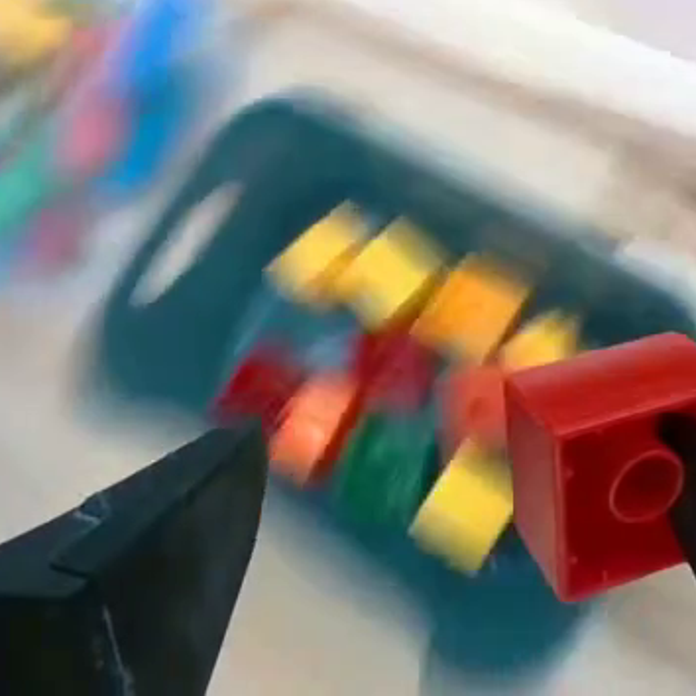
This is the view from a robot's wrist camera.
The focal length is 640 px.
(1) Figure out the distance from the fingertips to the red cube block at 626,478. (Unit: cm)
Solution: 2.5
